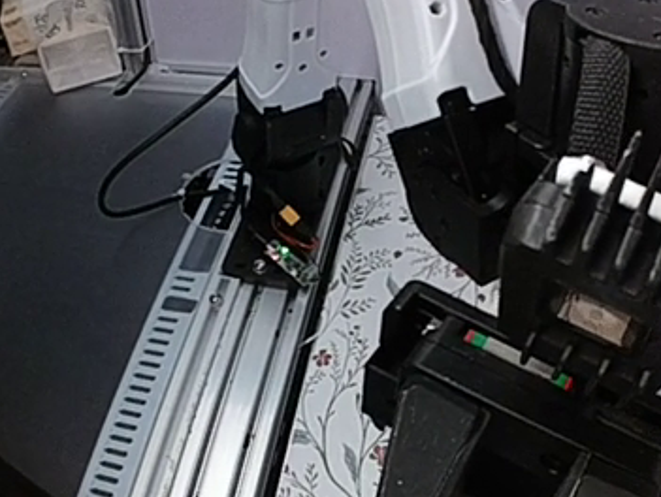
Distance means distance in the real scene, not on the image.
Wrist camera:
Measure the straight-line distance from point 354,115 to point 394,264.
22.2 cm.
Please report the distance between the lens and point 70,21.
72.3 cm.
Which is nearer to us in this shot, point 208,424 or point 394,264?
Point 208,424.
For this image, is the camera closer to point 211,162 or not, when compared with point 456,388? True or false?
False.
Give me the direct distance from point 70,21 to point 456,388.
74.7 cm.
